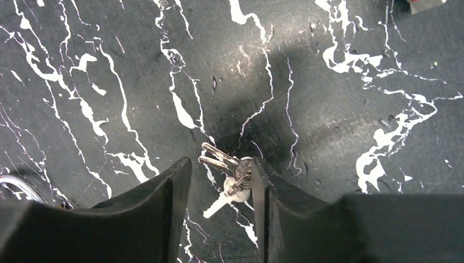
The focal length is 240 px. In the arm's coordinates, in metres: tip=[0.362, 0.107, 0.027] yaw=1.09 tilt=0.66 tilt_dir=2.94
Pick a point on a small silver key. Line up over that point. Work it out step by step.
Small silver key: at (232, 183)
Going straight down, the gripper lands at: (225, 154)
Error right in the image ≈ 0.005 m
Error up in the image ≈ -0.021 m
Image right, in the arm's axes = (cos(yaw), sin(yaw)) = (cos(1.09), sin(1.09)) = (0.462, 0.887)
Image up, in the arm's axes = (-sin(yaw), cos(yaw)) = (-0.887, 0.462)
Move = error right * image right + error up * image up = 0.005 * (0.462, 0.887) + (-0.021) * (-0.887, 0.462) = (0.021, -0.005) m
Target = tip + move = (0.362, 0.107) + (0.021, -0.005) = (0.383, 0.102) m
Distance to move = sqrt(0.021^2 + (-0.005)^2) = 0.022 m
Lined up before moving (within 0.02 m)? 0.022 >= 0.02, so no
